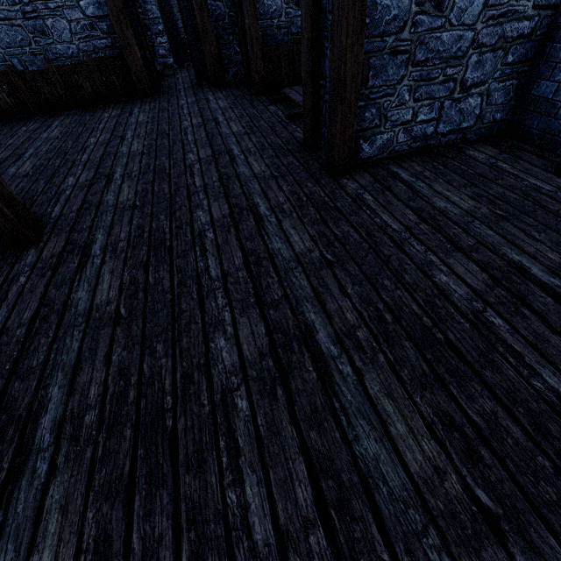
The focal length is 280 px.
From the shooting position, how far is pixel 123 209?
3.83m

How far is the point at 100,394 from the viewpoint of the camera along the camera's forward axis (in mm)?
2012

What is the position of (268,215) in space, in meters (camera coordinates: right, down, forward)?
(-0.14, -0.80, 3.43)

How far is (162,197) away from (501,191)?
4361 millimetres

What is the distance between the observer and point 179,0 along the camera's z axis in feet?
24.9

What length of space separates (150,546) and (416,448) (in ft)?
4.94

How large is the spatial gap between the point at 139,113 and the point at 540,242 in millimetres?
8551

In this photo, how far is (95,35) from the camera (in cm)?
735

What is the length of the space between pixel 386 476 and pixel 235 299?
166 centimetres

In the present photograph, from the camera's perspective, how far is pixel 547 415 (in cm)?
168

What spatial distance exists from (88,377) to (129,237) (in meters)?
1.80

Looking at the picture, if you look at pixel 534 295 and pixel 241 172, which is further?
pixel 241 172

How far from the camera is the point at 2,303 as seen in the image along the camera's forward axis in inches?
108

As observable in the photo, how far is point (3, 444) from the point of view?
1822 millimetres

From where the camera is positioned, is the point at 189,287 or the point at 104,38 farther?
the point at 104,38

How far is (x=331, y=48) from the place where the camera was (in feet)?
10.4

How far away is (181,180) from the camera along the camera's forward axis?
430cm

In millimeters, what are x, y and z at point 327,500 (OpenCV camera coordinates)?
(249, 1169, 1487)

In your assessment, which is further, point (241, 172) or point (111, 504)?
point (241, 172)

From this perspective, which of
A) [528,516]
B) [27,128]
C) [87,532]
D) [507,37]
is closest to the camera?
[528,516]

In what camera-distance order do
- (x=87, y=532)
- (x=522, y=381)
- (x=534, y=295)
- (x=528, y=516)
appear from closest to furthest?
(x=528, y=516) → (x=87, y=532) → (x=522, y=381) → (x=534, y=295)

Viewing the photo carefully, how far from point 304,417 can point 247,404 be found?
15.2 inches

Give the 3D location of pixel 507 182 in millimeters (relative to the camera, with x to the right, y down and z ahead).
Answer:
(2824, -1213, 3482)
